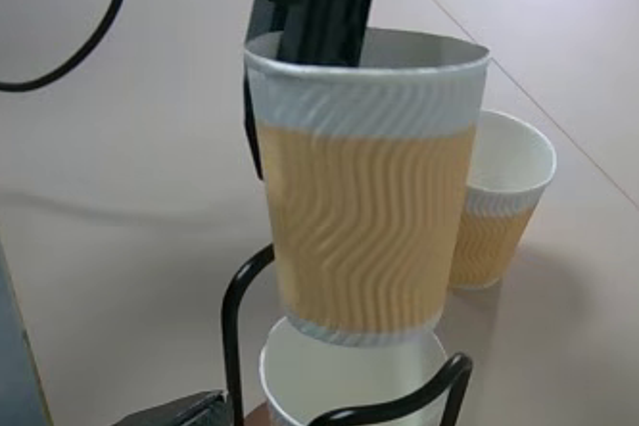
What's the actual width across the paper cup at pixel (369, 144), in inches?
roughly 2.3 in
